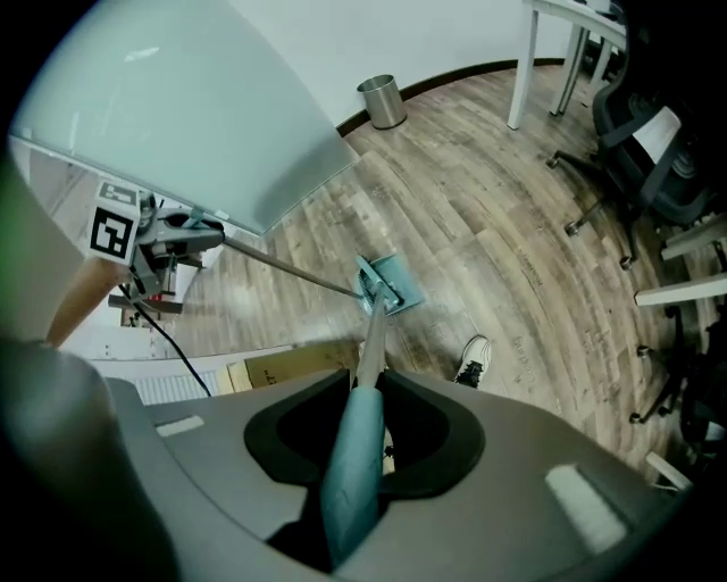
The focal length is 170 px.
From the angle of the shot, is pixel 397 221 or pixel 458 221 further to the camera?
pixel 397 221

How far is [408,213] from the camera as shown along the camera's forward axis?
29.62 inches

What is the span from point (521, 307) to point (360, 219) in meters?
0.826

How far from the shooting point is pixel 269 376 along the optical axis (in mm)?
458

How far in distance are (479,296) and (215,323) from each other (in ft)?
6.930

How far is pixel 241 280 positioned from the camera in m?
1.209

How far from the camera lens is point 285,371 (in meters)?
0.521

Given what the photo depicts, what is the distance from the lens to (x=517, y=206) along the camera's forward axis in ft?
1.849

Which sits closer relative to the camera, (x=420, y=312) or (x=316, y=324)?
(x=420, y=312)

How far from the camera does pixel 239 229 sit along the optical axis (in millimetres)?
1017

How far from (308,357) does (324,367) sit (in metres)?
0.095

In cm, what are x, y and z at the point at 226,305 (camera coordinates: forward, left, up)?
(127.0, 126.2, -17.1)

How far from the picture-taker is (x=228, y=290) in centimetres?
127.9

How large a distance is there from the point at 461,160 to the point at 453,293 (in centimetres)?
67.2

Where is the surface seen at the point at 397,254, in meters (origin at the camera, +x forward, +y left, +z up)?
(0.748, -0.131, 0.143)

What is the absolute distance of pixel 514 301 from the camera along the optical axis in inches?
21.29

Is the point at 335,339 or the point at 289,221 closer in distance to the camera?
the point at 335,339
